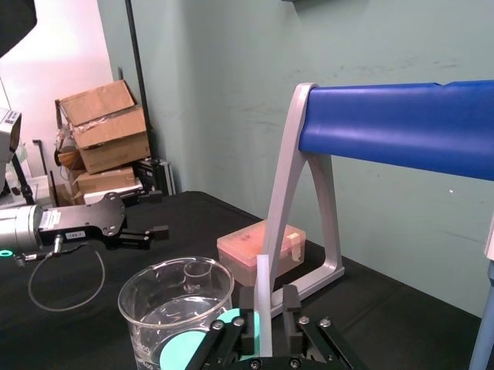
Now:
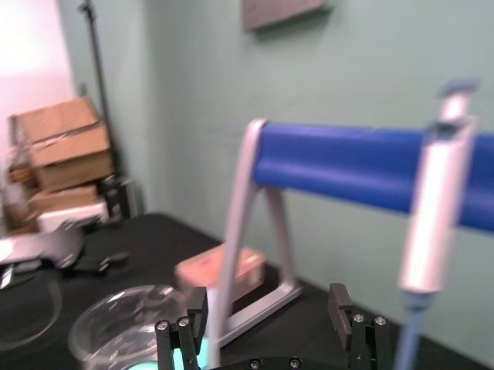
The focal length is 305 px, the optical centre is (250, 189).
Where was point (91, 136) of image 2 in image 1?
[129, 118]
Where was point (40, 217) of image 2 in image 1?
[84, 197]
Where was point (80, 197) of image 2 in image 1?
[119, 178]
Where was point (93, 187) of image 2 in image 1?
[131, 170]
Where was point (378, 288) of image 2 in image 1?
[425, 272]
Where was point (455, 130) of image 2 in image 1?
out of view
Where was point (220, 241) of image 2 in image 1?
[258, 219]
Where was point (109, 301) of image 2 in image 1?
[154, 268]
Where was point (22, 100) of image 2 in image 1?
[65, 86]
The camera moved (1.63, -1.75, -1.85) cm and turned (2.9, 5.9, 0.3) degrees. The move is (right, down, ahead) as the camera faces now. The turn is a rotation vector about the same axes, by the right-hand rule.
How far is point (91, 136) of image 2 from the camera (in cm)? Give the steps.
Same point in image 1: (129, 118)
Lens distortion: small
Corrected for the turn = (129, 118) rotated by (-2.9, -5.9, -0.3) degrees = (92, 132)
Parallax in y = 132 - 136 = -4 px, too small to triangulate
Estimated depth ~ 167.4 cm
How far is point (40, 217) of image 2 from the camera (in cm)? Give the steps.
Same point in image 1: (84, 197)
Lens distortion: small
Corrected for the turn = (84, 197) rotated by (-2.9, -5.9, -0.3) degrees = (40, 215)
Parallax in y = 215 - 217 = -2 px, too small to triangulate
Estimated depth ~ 153.4 cm
